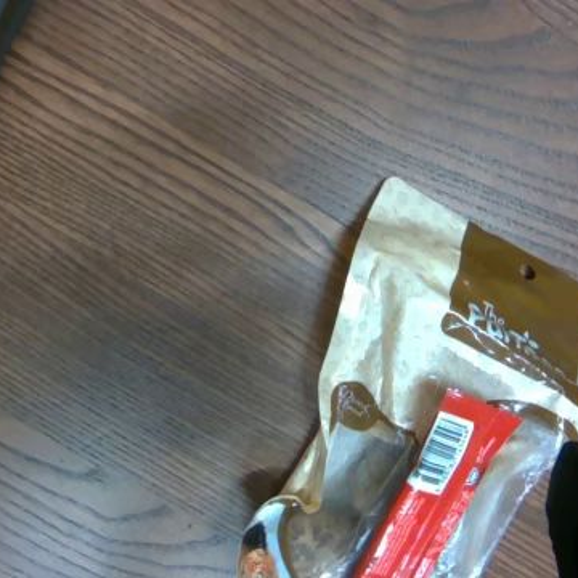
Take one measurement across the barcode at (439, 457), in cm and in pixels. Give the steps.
Actual span ~ 3.2 cm
Endpoints: (424, 490), (458, 418)
Span in the image = sqrt((458 - 424)**2 + (490 - 418)**2) = 80 px
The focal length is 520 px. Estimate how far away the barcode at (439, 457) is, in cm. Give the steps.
Depth = focal length * actual span / span in the image = 520 * 3.2 / 80 = 20.8 cm
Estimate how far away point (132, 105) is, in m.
0.241
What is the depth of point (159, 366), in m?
0.253
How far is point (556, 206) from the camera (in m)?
0.242
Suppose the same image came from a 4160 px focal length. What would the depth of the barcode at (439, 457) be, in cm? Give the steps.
Depth = focal length * actual span / span in the image = 4160 * 3.2 / 80 = 166.4 cm
